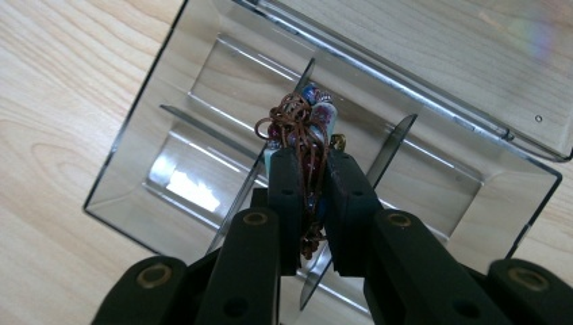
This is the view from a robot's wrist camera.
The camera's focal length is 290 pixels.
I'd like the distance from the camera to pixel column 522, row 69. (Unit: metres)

0.17 metres.

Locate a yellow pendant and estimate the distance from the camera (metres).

Not in view.

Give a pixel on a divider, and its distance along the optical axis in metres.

column 304, row 77, 0.17 metres

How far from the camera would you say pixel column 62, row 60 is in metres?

0.18 metres.

